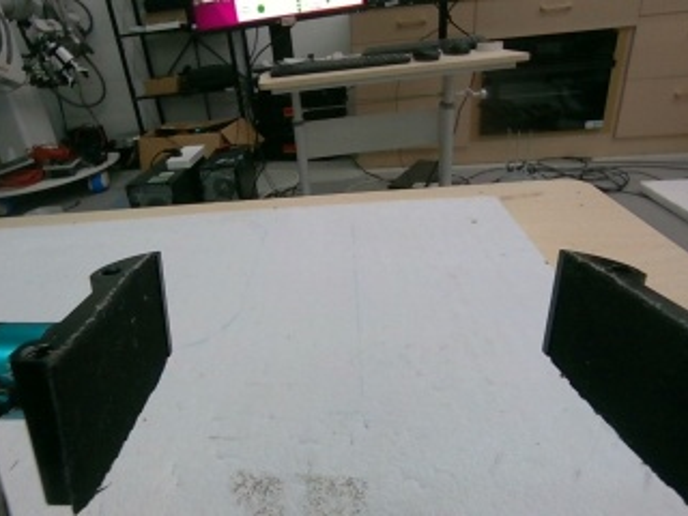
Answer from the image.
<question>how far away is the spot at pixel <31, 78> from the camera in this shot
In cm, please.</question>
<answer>253.0 centimeters</answer>
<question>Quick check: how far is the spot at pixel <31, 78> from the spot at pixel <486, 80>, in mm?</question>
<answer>2542 millimeters</answer>
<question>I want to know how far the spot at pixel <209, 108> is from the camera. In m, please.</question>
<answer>3.242 meters</answer>
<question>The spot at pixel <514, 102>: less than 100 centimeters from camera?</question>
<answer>No</answer>
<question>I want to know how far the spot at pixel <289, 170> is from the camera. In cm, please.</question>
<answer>275.8 centimeters</answer>
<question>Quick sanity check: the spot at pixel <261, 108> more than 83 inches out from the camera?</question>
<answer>Yes</answer>
